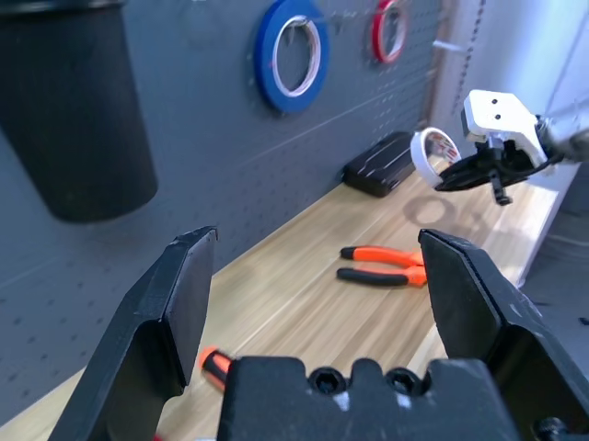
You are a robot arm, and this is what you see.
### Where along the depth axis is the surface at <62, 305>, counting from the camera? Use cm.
30.2 cm

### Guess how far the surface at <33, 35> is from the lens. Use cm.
14.3 cm

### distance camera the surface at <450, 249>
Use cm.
10.2 cm

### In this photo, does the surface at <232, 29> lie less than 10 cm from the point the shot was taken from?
no

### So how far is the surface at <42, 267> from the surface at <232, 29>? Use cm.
26.1 cm

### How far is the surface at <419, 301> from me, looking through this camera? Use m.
0.401 m

